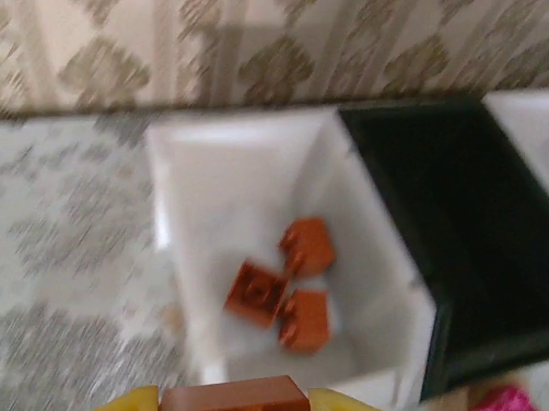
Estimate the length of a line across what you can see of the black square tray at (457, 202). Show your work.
Actual span ≈ 18.3 cm
Edge pixels: (437, 100), (512, 369)
Apparent span = √((512 − 437)² + (369 − 100)²) = 279 px
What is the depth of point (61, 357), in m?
0.25
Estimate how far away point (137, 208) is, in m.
0.31
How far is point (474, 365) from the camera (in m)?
0.25
